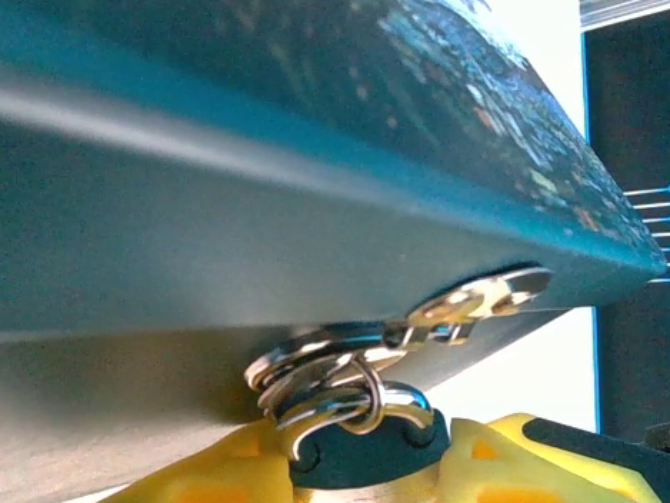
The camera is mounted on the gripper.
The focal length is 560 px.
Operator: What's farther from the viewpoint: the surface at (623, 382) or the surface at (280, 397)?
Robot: the surface at (623, 382)
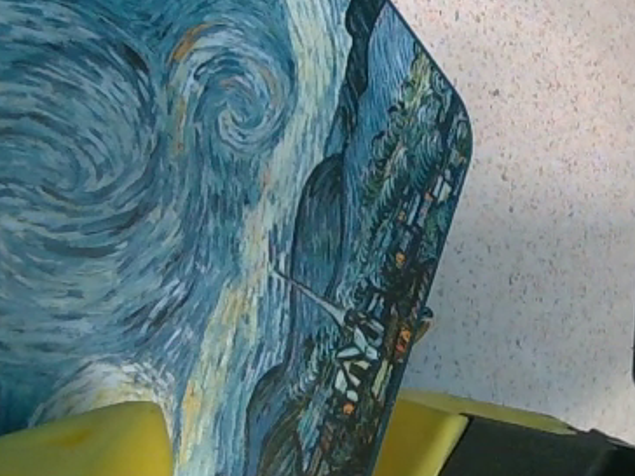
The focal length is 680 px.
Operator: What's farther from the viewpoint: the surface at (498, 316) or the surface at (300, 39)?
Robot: the surface at (498, 316)
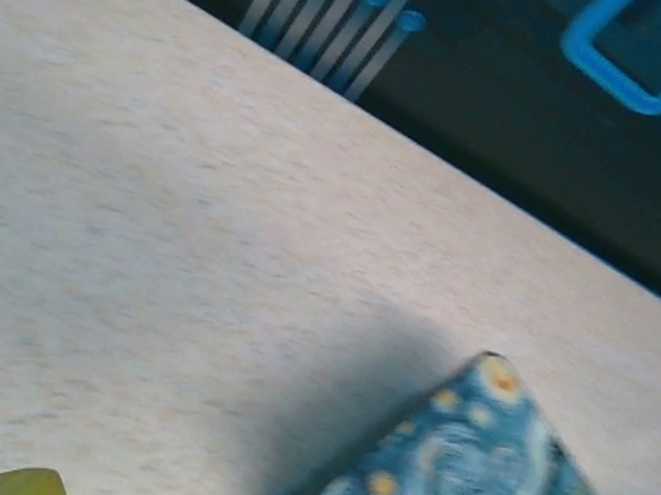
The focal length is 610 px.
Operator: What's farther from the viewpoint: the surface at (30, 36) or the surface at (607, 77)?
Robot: the surface at (607, 77)
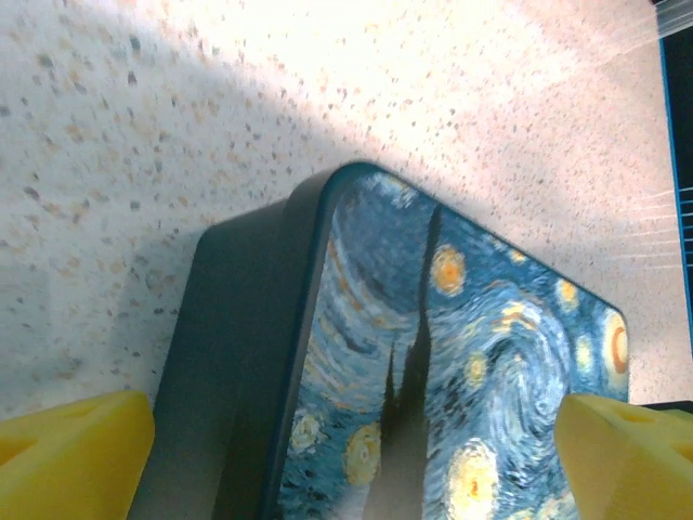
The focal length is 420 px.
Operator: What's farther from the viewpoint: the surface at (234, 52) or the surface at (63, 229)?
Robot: the surface at (234, 52)
